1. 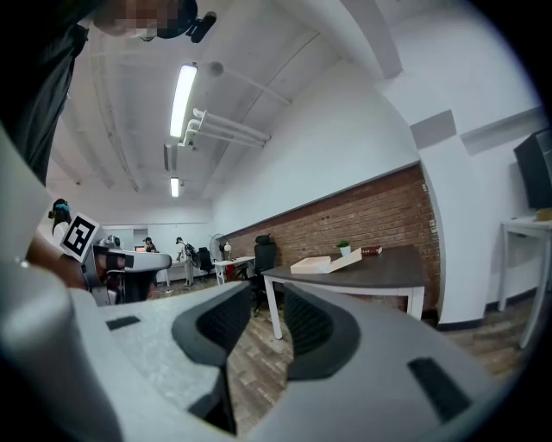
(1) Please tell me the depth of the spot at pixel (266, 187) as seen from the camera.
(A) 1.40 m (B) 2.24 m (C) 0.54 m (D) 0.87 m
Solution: B
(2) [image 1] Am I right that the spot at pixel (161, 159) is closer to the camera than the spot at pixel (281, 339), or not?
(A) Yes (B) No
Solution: B
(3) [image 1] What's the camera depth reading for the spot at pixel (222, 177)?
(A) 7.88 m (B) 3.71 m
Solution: B
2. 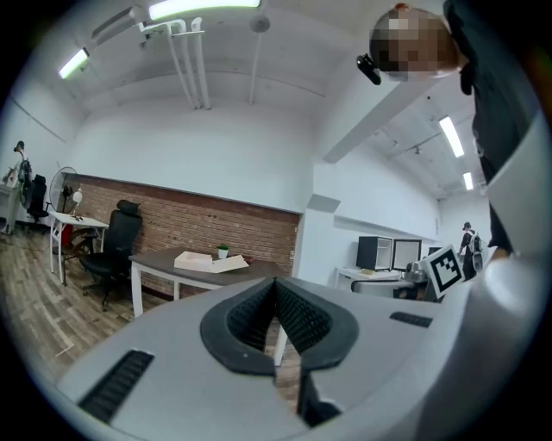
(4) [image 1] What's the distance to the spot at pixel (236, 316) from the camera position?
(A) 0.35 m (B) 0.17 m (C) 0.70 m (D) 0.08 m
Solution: D
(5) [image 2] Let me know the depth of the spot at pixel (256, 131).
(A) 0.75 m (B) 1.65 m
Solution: B
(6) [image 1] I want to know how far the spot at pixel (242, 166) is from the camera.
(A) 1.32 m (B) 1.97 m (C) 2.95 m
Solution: C
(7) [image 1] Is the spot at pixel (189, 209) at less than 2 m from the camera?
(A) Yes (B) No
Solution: B
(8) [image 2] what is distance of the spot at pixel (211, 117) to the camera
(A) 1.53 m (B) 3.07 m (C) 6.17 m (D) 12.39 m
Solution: A
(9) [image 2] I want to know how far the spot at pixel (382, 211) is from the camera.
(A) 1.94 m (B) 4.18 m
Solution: A
